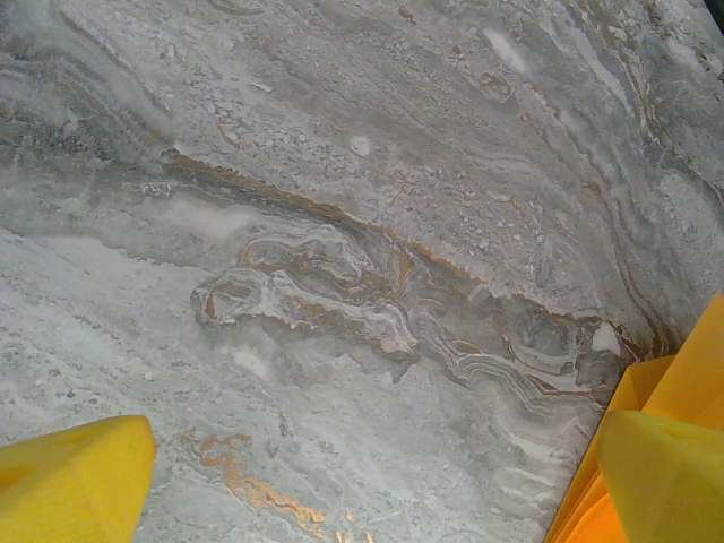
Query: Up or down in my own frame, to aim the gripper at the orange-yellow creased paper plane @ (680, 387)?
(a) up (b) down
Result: b
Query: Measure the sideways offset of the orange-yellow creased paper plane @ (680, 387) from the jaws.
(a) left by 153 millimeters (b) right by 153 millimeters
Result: b
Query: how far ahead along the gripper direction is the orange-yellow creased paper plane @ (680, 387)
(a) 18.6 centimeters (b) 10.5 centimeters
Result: b
